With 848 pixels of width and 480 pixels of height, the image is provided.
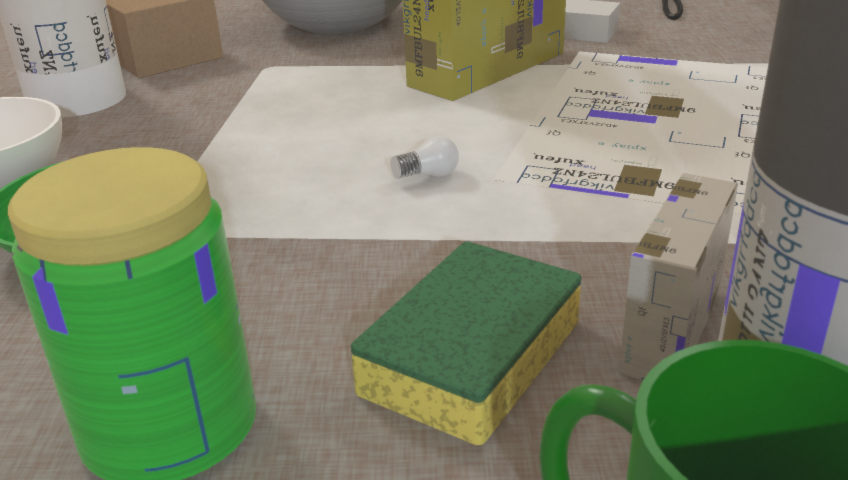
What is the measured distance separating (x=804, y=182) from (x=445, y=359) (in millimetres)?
186

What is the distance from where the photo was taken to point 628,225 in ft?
1.82

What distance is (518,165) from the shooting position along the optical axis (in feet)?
2.09

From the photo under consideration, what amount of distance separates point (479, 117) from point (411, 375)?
0.37 metres

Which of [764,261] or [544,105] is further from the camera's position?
[544,105]

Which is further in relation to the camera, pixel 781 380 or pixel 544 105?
pixel 544 105

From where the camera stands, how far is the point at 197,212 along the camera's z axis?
13.15 inches

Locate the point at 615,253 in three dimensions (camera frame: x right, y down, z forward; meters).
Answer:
(0.119, 0.008, 0.527)

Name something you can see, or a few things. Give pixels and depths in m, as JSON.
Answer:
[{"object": "bulb", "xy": [427, 159], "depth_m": 0.606}, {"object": "jar", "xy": [136, 311], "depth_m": 0.324}]

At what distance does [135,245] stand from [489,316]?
0.18 m

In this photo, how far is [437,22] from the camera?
726 mm

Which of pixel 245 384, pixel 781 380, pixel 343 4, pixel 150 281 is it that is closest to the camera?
pixel 781 380

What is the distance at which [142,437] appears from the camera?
1.161ft

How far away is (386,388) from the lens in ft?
1.33

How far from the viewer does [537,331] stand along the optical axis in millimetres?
412

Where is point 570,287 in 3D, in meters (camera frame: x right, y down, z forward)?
(0.076, 0.025, 0.440)

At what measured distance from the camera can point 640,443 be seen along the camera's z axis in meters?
0.23

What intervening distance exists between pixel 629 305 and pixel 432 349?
0.10 m
